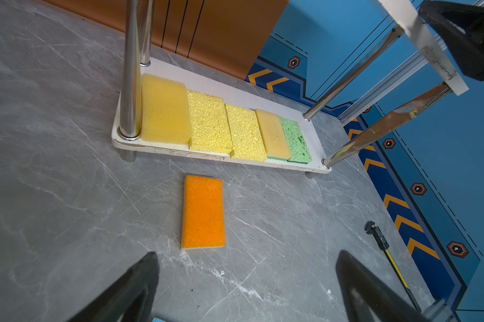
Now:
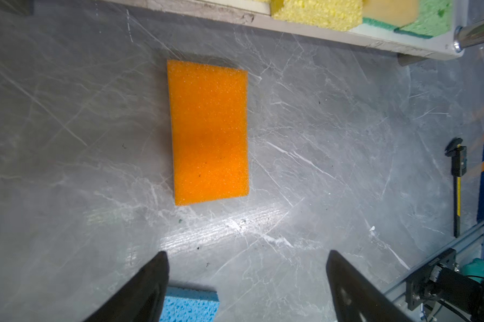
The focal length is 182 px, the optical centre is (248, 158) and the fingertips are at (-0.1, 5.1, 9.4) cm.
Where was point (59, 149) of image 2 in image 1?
[127, 215]
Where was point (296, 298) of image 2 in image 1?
out of view
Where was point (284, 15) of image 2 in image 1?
[235, 157]
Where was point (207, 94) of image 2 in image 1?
[203, 189]
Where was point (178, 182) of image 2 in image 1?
[185, 233]
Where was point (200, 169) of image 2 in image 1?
[198, 226]
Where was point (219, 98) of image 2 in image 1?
[209, 191]
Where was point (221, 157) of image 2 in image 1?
[209, 220]
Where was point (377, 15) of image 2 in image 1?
[273, 155]
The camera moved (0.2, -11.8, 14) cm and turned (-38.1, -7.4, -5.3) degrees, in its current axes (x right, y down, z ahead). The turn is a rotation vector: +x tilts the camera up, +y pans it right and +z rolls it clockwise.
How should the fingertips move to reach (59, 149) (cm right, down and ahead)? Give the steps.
In image 1: (127, 215)
Lens distortion: small
With the camera's turn undone = (127, 215) rotated by (38.1, 7.4, 5.3) degrees = (156, 79)
Parallax in x = 156 − 59 = 97 px
Pixels from centre = 156 − 248 = -92 px
Depth = (focal length × move right − pixels from centre × move ahead) / parallax = (182 × 0.2 − (-92) × 14) / 97 = (36.4 − (-1288)) / 97 = 1324.4 / 97 = 13.7 cm
Right of the camera = (x − centre x) × depth / focal length = (59 − 248) × 13.7 / 182 = -14.2 cm
Down from the camera = (y − centre y) × depth / focal length = (149 − 158) × 13.7 / 182 = -0.7 cm
Offset = (right, down, depth) − fingertips = (-14.2, -0.7, 13.7) − (-0.1, 5.1, 9.4) = (-14.1, -5.8, 4.3) cm
Between the fingers? no
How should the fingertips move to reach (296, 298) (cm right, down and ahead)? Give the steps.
In image 1: out of view, so can't triangulate
Depth ≈ 25.3 cm
Right of the camera ≈ 6.7 cm
Down from the camera ≈ 18.3 cm
Offset = (right, down, depth) − fingertips = (6.7, 18.3, 25.3) − (-0.1, 5.1, 9.4) = (6.8, 13.2, 15.9) cm
Between the fingers? no
